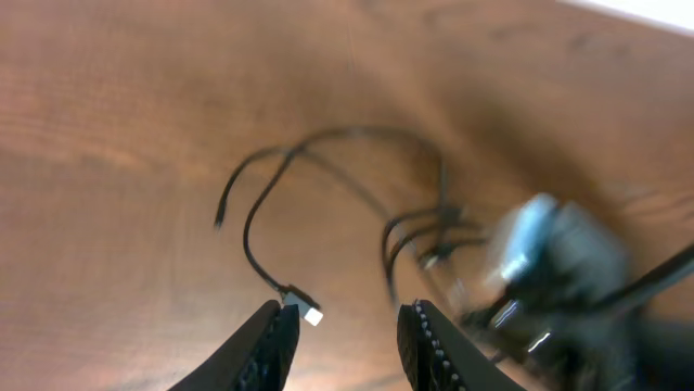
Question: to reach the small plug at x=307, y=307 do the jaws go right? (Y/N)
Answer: N

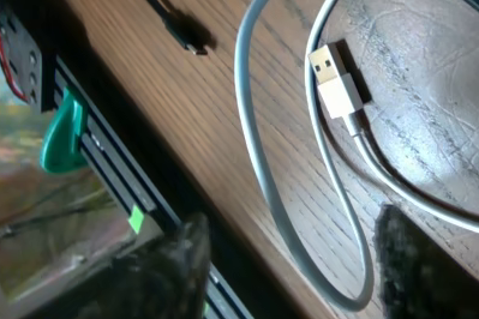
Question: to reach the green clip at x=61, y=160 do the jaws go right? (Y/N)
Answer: N

